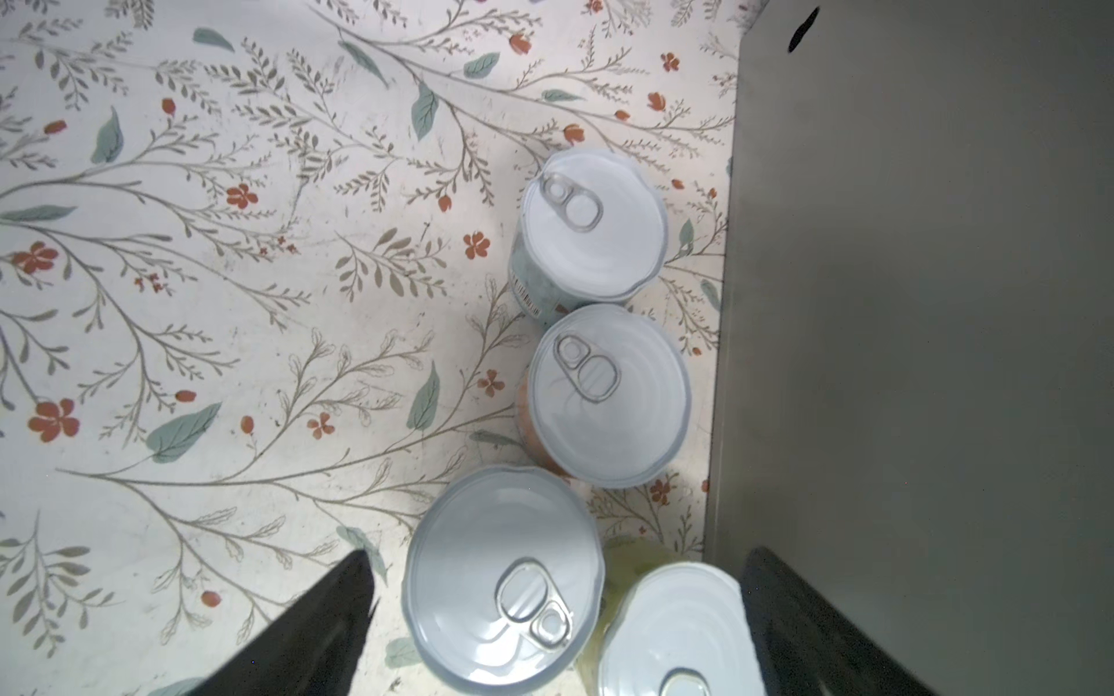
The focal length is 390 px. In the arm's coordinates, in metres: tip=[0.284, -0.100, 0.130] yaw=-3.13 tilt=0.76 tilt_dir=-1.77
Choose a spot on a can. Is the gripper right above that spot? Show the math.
Can: pixel (593, 223)
Spot straight below the gripper: (522, 534)
Error right in the image ≈ 0.031 m
Error up in the image ≈ 0.129 m
Image right, in the arm's axes = (cos(yaw), sin(yaw)) = (cos(-3.13), sin(-3.13)) = (-1.000, -0.012)
Image up, in the arm's axes = (-sin(yaw), cos(yaw)) = (0.012, -1.000)
Move = error right * image right + error up * image up = 0.031 * (-1.000, -0.012) + 0.129 * (0.012, -1.000) = (-0.029, -0.129) m
Target = tip + move = (0.284, -0.100) + (-0.029, -0.129) = (0.255, -0.229) m
Length of the move = sqrt((-0.029)^2 + (-0.129)^2) = 0.132 m
Lined up (within 0.02 m)? 0.132 >= 0.02, so no
